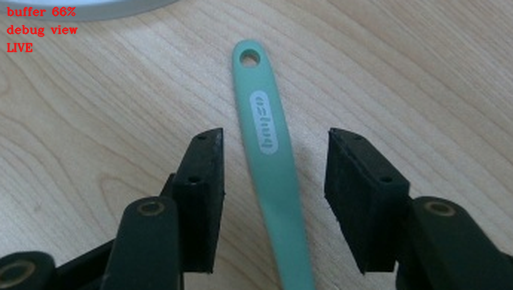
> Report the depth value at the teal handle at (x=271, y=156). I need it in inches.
4.9 inches
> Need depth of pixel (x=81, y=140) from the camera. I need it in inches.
5.0 inches
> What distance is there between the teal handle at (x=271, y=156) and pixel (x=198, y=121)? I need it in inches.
1.3 inches
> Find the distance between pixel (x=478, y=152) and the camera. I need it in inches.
5.3 inches
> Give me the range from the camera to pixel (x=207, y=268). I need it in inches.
3.0 inches
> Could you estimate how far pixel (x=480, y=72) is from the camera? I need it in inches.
5.4 inches
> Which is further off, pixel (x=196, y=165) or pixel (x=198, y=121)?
Pixel (x=198, y=121)
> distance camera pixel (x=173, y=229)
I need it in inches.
2.5 inches
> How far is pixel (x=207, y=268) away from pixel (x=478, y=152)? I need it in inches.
4.7 inches
